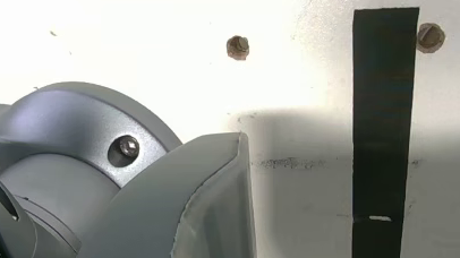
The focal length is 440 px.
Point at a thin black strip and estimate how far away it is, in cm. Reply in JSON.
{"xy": [383, 33], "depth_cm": 14.3}
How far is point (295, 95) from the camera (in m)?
0.16
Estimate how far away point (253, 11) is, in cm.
15.1
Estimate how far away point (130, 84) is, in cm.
17.9
